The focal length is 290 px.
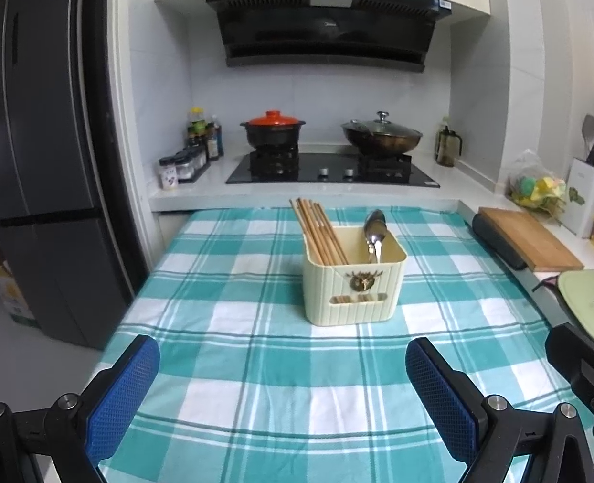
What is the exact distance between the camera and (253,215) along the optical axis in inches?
33.93

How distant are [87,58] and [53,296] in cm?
108.0

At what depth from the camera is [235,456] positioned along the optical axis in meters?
0.28

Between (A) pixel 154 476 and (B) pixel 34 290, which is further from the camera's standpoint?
(B) pixel 34 290

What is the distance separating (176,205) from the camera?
0.89 meters

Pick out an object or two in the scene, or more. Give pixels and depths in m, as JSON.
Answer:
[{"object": "wok", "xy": [381, 136], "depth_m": 0.954}, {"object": "red-lidded pot", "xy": [273, 127], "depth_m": 0.995}, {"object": "fridge", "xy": [39, 167], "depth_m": 0.749}, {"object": "cream ribbed utensil holder", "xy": [354, 289], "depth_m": 0.445}, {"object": "wooden cutting board", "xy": [529, 237], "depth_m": 0.601}, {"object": "teal checked tablecloth", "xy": [264, 387], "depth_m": 0.377}]

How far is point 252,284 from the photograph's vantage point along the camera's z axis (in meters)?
0.58

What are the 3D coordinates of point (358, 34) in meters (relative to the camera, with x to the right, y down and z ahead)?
(0.260, -0.842, 0.968)

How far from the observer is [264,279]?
0.60 meters

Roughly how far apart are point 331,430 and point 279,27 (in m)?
1.26

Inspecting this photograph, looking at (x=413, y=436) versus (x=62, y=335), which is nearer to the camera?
(x=413, y=436)

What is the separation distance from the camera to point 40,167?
2.457 ft

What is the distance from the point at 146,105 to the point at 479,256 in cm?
109.7

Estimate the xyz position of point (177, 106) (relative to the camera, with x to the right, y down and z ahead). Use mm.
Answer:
(-485, -567, 1062)

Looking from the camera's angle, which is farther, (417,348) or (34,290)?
(34,290)

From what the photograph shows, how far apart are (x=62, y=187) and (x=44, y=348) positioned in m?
1.08

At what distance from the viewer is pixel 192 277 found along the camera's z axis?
1.975 ft

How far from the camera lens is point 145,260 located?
35.83 inches
